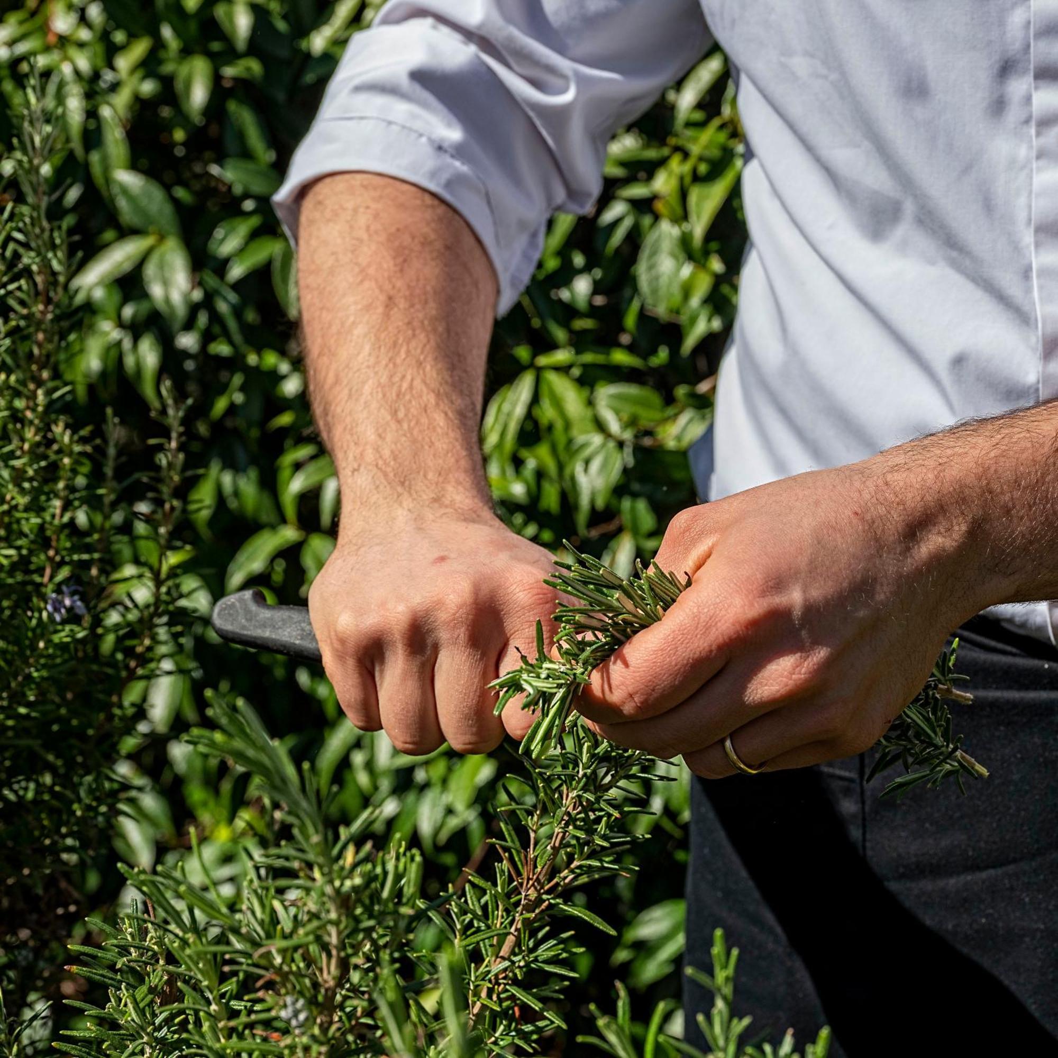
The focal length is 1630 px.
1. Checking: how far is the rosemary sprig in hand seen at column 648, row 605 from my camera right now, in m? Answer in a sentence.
The z-distance from the camera to the rosemary sprig in hand seen at column 648, row 605 is 0.641 m.
